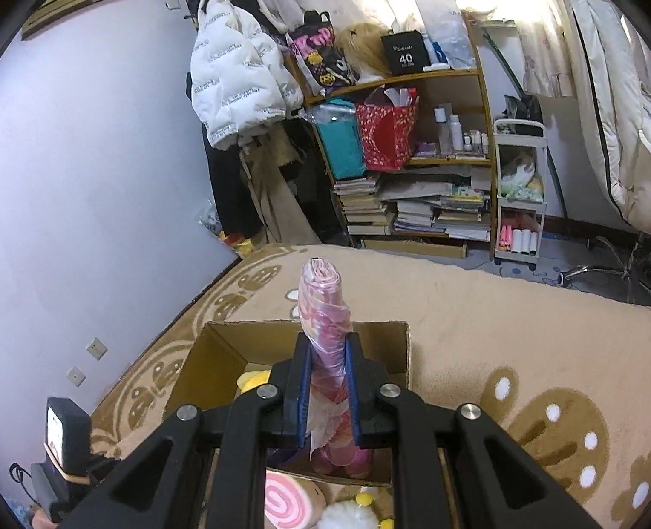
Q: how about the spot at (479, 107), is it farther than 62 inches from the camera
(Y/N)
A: N.
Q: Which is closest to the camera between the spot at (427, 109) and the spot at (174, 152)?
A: The spot at (427, 109) is closer to the camera.
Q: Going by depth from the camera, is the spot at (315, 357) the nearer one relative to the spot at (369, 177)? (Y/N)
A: Y.
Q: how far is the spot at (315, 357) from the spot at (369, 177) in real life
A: Roughly 40.5 inches in a straight line.
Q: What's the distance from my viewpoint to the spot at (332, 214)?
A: 51.1 inches or so.
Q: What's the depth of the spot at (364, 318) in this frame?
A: Roughly 15.7 inches from the viewpoint.
